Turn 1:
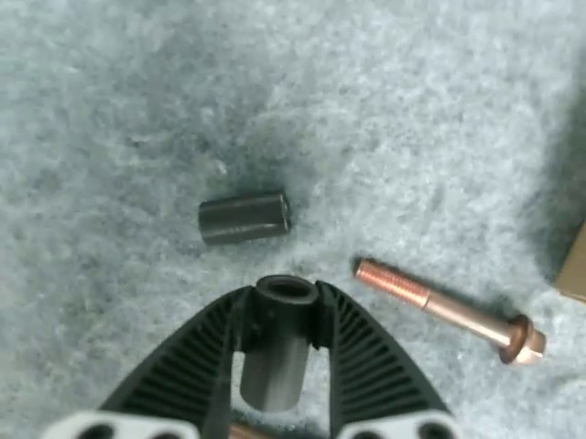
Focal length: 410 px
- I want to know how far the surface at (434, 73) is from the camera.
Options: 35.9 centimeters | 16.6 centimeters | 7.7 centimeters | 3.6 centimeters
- 16.6 centimeters
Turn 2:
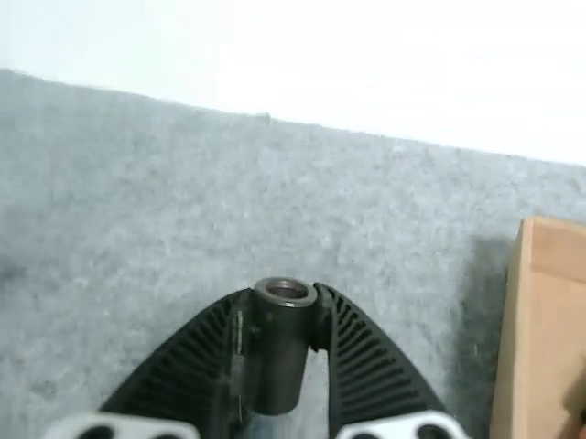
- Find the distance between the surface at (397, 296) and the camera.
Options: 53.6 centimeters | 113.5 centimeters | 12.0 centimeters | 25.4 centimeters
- 25.4 centimeters
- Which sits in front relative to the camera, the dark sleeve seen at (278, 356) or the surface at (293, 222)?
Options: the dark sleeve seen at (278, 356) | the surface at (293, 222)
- the dark sleeve seen at (278, 356)
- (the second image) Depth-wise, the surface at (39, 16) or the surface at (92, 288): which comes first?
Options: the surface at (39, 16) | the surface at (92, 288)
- the surface at (92, 288)
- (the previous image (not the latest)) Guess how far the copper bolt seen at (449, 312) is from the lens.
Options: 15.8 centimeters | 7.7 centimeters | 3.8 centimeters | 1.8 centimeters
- 15.8 centimeters
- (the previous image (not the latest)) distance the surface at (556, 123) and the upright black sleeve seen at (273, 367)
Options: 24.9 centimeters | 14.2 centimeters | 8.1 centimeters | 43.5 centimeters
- 14.2 centimeters
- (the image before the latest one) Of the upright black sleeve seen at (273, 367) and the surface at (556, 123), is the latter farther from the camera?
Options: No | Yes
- Yes
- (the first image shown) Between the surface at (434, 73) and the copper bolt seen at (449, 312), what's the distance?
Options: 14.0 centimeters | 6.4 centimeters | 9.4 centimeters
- 9.4 centimeters
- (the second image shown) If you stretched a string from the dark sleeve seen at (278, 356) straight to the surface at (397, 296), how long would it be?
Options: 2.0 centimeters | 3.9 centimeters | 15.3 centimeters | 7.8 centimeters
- 15.3 centimeters
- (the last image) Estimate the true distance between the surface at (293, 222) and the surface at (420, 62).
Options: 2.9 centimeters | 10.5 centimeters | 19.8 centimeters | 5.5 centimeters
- 19.8 centimeters
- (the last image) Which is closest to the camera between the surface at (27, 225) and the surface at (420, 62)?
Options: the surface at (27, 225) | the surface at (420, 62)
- the surface at (27, 225)
